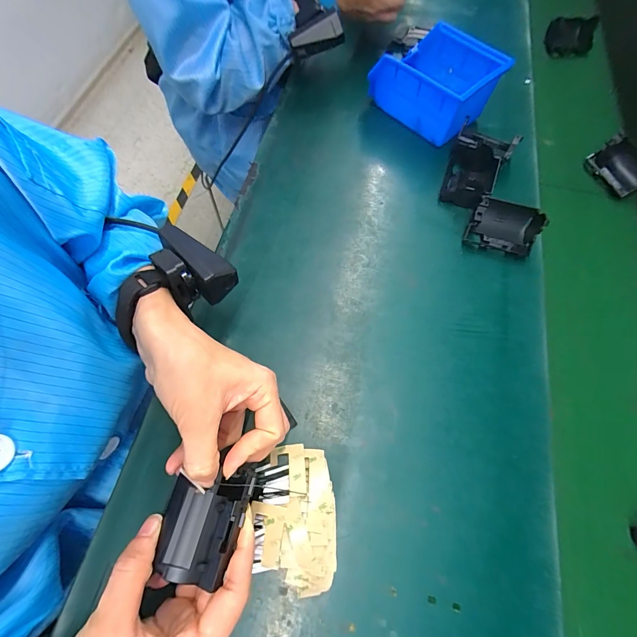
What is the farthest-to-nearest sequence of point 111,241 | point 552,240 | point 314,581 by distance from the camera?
point 552,240 > point 111,241 > point 314,581

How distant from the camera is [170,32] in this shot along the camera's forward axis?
39.5cm

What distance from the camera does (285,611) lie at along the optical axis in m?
0.237

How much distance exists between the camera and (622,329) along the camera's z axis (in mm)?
345

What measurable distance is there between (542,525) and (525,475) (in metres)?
0.036

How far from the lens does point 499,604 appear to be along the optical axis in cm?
24.0

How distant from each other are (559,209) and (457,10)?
1.441 feet

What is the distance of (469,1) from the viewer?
22.63 inches

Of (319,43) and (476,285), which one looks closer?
(476,285)

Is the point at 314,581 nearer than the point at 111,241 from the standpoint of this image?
Yes

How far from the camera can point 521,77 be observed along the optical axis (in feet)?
1.582

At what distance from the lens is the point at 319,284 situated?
345 mm

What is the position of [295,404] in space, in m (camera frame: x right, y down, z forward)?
(-0.021, 0.079, 0.295)

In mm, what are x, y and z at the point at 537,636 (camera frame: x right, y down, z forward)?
(159, 230, 233)

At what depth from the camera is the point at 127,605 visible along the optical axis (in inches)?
6.98

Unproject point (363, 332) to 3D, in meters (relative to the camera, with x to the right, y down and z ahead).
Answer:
(0.045, 0.014, 0.324)

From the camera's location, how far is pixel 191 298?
0.844 ft

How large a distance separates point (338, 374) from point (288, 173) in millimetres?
268

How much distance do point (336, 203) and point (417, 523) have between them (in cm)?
34.2

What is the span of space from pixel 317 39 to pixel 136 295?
1.345 ft

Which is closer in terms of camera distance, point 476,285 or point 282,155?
point 476,285

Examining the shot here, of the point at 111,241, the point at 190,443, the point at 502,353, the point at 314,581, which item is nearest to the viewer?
the point at 190,443

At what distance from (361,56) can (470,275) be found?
394 millimetres
